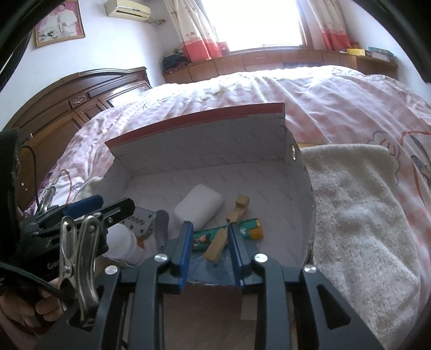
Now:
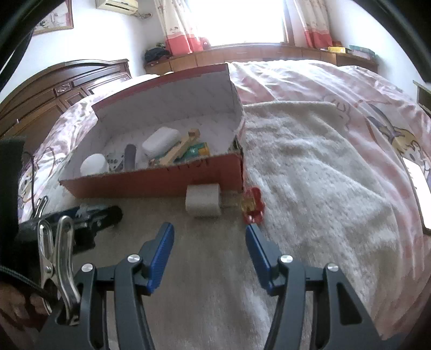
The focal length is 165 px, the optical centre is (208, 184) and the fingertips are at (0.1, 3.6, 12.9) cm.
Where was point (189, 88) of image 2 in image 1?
[230, 131]
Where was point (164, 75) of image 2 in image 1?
[198, 113]
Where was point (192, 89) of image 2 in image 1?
[233, 132]
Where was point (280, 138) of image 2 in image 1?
[338, 208]
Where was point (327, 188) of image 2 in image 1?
[376, 278]
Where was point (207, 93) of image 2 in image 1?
[254, 138]
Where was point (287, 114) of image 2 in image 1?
[342, 165]
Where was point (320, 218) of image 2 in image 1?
[362, 313]
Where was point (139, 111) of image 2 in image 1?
[166, 154]
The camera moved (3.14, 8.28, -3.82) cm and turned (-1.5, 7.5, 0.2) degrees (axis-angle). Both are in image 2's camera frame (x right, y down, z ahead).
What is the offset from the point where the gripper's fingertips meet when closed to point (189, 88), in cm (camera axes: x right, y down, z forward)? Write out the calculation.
In image 1: (230, 131)
Lens distortion: too large to triangulate
Depth by eye ≈ 22.8 cm
Right of the camera ≈ -2.9 cm
Down from the camera ≈ -15.0 cm
Offset = (right, down, depth) - fingertips = (-2.9, -15.0, 22.8) - (0.1, 3.6, 12.9) = (-3.0, -18.6, 9.9) cm
Would the fingertips close on that exact spot? no
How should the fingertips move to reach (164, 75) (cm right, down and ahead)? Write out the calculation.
In image 1: (198, 113)
Lens distortion: too large to triangulate
Depth by eye ≈ 20.9 cm
Right of the camera ≈ -6.7 cm
Down from the camera ≈ -16.8 cm
Offset = (right, down, depth) - fingertips = (-6.7, -16.8, 20.9) - (0.1, 3.6, 12.9) = (-6.8, -20.4, 8.0) cm
Would the fingertips close on that exact spot? no
